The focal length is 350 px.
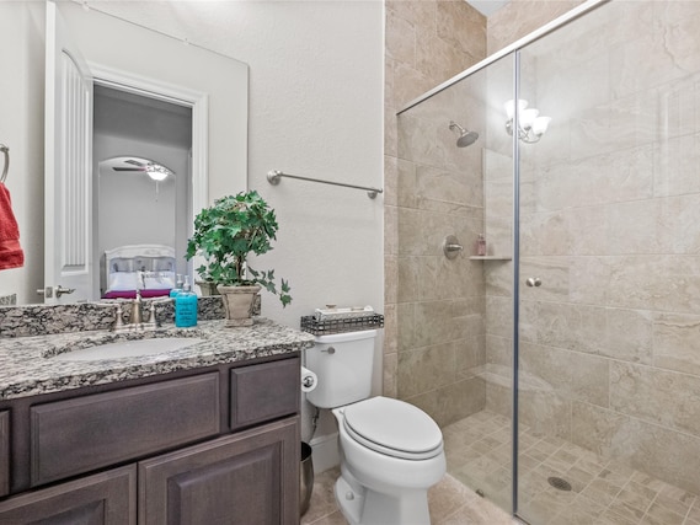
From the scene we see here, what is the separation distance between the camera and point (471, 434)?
1.80 m

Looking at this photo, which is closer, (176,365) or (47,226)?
(176,365)

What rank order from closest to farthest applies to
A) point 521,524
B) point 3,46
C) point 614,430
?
point 3,46, point 521,524, point 614,430

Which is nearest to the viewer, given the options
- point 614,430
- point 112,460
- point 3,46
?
point 112,460

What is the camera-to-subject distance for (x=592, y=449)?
5.72ft

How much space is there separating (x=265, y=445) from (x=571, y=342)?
5.30ft

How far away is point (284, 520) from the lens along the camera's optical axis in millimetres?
1015

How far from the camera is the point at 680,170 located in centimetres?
152

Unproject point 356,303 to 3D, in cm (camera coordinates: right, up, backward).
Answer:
(3, -22, -186)

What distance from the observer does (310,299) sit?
1.71 metres

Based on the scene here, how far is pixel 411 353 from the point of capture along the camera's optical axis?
6.55ft

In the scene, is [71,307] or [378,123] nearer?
[71,307]

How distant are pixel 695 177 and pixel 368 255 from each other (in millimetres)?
1498

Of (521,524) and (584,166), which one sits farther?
(584,166)

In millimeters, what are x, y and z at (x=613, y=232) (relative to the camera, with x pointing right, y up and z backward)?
(1319, 148, -1719)

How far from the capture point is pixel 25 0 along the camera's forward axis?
3.70 feet

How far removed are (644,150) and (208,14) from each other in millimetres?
2043

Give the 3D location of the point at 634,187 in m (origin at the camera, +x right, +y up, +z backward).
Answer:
(1.36, 0.36, -1.64)

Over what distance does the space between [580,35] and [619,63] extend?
314mm

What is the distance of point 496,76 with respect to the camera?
1664 millimetres

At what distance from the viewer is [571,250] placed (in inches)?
72.0

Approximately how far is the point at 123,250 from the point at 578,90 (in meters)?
2.21

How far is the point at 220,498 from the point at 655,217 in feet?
6.73
